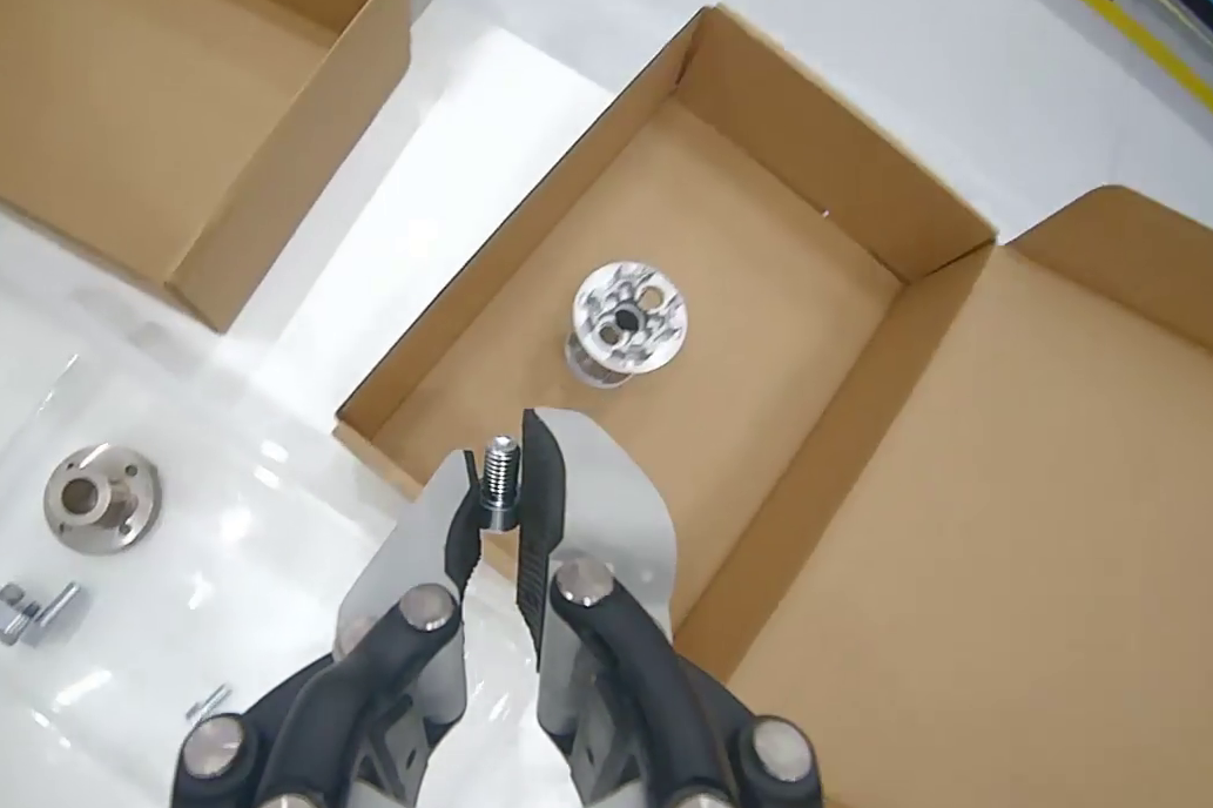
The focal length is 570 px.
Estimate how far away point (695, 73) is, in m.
0.339
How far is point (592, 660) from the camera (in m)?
0.082
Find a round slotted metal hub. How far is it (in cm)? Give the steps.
Location: (103, 489)
Edges: (102, 444), (102, 554)
Span in pixels = 554 − 444 = 110 px
True span ≈ 5.6 cm
Distance from the camera = focal length × true span / span in pixels = 570 × 5.6 / 110 = 29.0 cm
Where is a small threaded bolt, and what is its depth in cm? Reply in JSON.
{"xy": [500, 458], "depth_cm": 11.7}
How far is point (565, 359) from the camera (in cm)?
32.6
